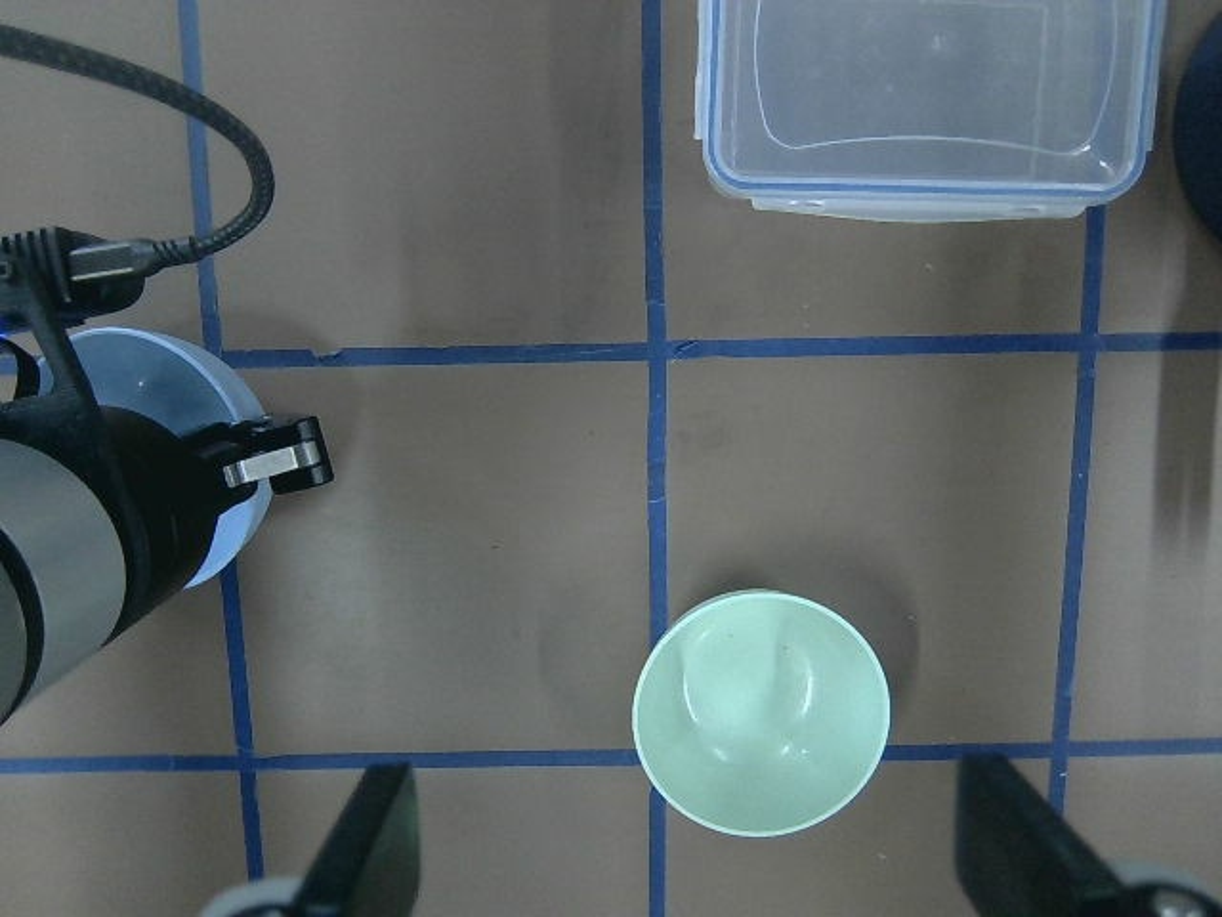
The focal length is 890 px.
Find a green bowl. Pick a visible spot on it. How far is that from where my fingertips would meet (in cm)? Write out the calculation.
Where the fingertips would meet: pixel (680, 778), depth: about 16.0 cm
Green bowl: pixel (760, 705), depth: about 51.6 cm
Ahead = object depth - fingertip depth = 51.6 - 16.0 = 35.6 cm
Right of the fingertips: about 7.3 cm
Down from the fingertips: about 8.6 cm
Straight-line distance = sqrt(ahead^2 + right^2 + down^2) = sqrt(35.6^2 + 7.3^2 + 8.6^2) = 37.3 cm
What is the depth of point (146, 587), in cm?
27.8
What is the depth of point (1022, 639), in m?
0.51
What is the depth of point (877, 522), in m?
0.50
